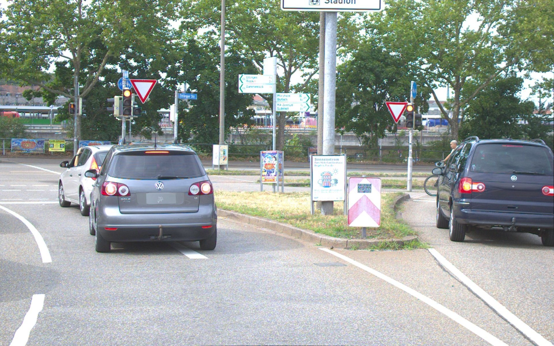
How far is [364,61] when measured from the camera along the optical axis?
5875 centimetres

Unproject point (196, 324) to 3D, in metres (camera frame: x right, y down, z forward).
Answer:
(-0.70, 1.36, 8.77)

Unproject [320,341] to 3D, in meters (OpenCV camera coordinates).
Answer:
(0.37, 1.39, 8.06)

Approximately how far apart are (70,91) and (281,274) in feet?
138

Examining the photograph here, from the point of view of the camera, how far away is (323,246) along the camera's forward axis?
15.3 meters

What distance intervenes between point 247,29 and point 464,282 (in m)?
43.9

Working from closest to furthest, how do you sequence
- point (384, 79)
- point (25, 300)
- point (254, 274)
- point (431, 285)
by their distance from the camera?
point (25, 300) → point (431, 285) → point (254, 274) → point (384, 79)

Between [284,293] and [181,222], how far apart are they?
3.29m

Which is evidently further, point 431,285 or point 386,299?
point 431,285

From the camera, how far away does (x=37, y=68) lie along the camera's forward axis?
50458mm

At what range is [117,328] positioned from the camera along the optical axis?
8.50 meters

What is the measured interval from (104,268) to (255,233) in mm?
5148

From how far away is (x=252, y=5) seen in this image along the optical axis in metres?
53.5

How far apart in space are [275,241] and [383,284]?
492 cm

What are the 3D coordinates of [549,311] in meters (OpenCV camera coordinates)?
(2.69, 1.39, 9.70)

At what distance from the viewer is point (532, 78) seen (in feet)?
215

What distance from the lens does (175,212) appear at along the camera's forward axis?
45.0 feet

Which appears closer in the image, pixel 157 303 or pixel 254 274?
pixel 157 303

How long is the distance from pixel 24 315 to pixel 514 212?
8.69 metres

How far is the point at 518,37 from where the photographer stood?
5959 centimetres

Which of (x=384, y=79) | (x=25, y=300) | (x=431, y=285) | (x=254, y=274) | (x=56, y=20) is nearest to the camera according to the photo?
(x=25, y=300)

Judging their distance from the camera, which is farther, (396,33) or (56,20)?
(396,33)

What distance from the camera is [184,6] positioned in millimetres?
52328
